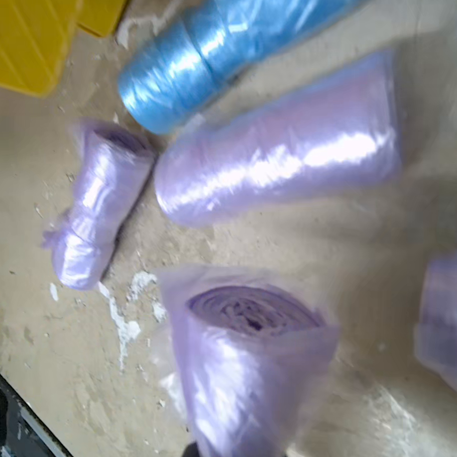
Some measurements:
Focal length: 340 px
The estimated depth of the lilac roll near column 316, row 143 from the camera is 11.2 cm.
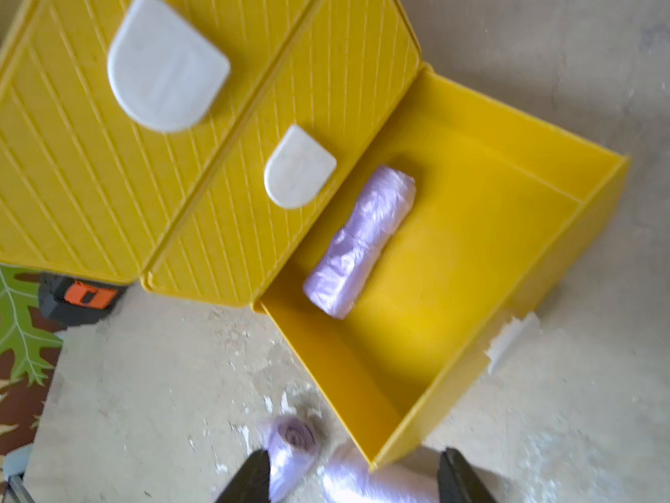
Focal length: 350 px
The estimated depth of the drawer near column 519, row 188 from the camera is 23.2 cm.
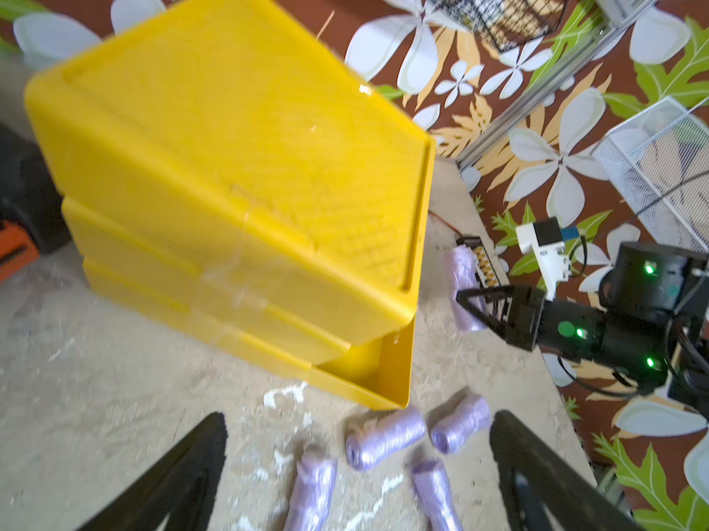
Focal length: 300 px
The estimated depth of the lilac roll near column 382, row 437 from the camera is 33.9 cm.
